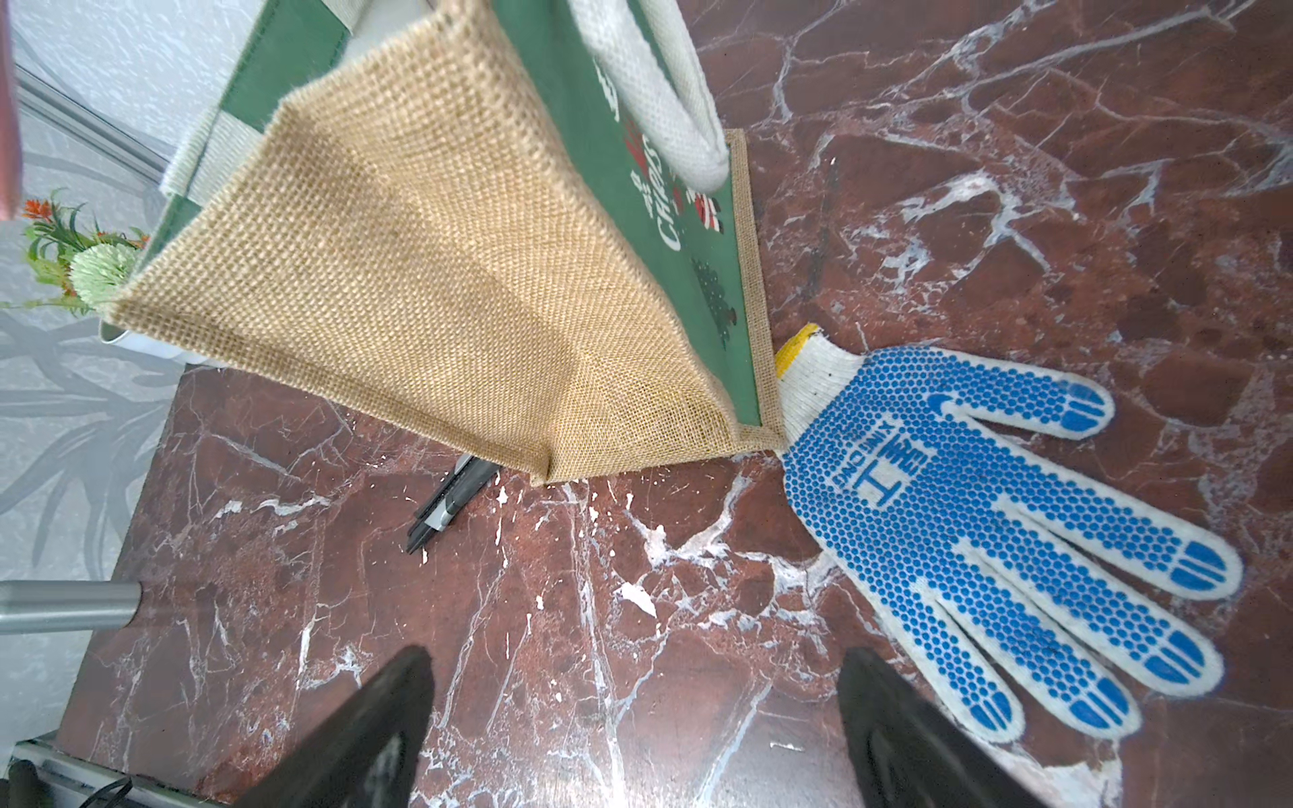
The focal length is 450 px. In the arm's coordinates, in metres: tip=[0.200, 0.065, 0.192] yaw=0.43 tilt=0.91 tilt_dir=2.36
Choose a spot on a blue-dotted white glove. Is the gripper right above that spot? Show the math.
Blue-dotted white glove: pixel (963, 531)
Spot straight below the gripper: (771, 622)
Offset right in the picture ~ 0.098 m
Offset up in the picture ~ 0.042 m
Picture right, in the arm's axes = (cos(yaw), sin(yaw)) = (cos(0.43), sin(0.43)) = (0.909, 0.417)
Picture up, in the arm's axes = (-sin(yaw), cos(yaw)) = (-0.417, 0.909)
Move = offset right * picture right + offset up * picture up = 0.098 * (0.909, 0.417) + 0.042 * (-0.417, 0.909) = (0.072, 0.079) m
New position = tip + move = (0.200, 0.065) + (0.072, 0.079) = (0.272, 0.144) m
Length of the move = sqrt(0.072**2 + 0.079**2) = 0.107 m
Lined up (within 0.02 m)? 0.107 >= 0.02, so no
